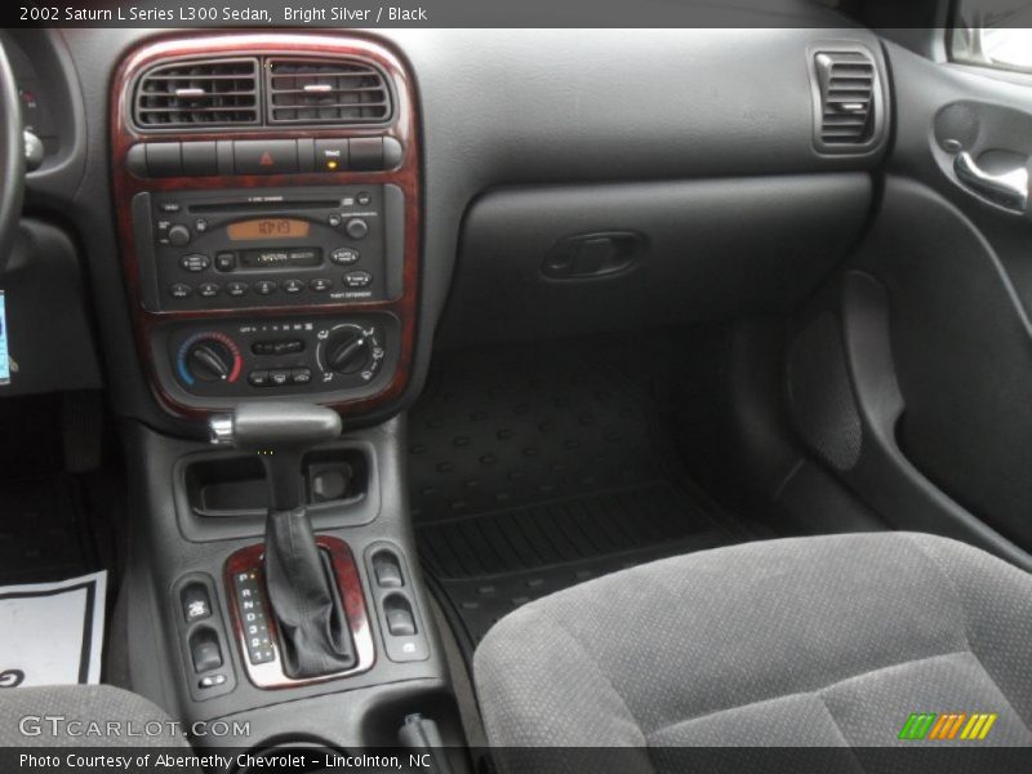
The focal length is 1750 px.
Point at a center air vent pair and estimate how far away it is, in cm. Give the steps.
Position in the image: (259, 93)
Edges: (133, 96), (388, 90)
Size in pixels = √((388 − 133)² + (96 − 90)²) = 255 px
Physical size ≈ 18.2 cm
Distance = focal length × physical size / size in pixels = 1750 × 18.2 / 255 = 124.9 cm
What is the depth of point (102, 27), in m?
1.22
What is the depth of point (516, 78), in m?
1.33
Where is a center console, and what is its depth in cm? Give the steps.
Position in the image: (261, 337)
Edges: (250, 32), (297, 739)
Size in pixels = √((297 − 250)² + (739 − 32)²) = 709 px
Physical size ≈ 52.4 cm
Distance = focal length × physical size / size in pixels = 1750 × 52.4 / 709 = 129.3 cm
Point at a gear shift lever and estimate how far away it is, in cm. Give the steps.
Position in the image: (293, 534)
Edges: (270, 403), (319, 674)
Size in pixels = √((319 − 270)² + (674 − 403)²) = 275 px
Physical size ≈ 20.3 cm
Distance = focal length × physical size / size in pixels = 1750 × 20.3 / 275 = 129.2 cm
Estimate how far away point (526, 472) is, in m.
1.70
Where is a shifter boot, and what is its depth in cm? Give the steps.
Position in the image: (305, 600)
Edges: (281, 511), (324, 674)
Size in pixels = √((324 − 281)² + (674 − 511)²) = 169 px
Physical size ≈ 12.4 cm
Distance = focal length × physical size / size in pixels = 1750 × 12.4 / 169 = 128.4 cm
